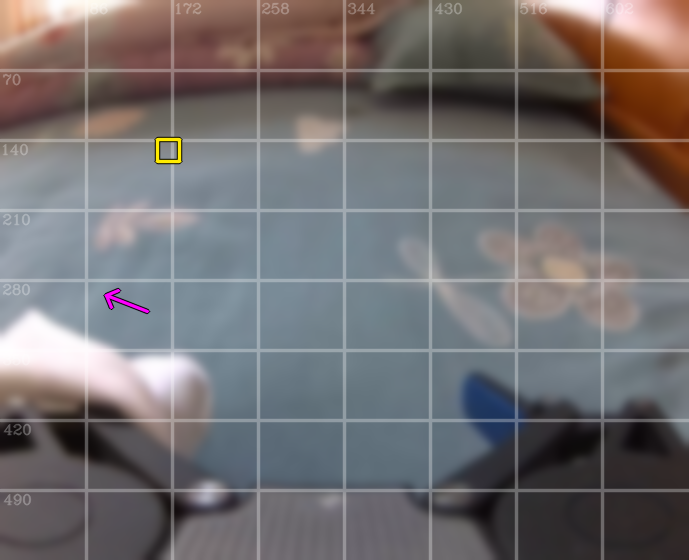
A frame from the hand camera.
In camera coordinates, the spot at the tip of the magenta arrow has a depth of 30 cm.
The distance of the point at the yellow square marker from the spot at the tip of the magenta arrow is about 28 cm.
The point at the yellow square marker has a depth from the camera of 51 cm.
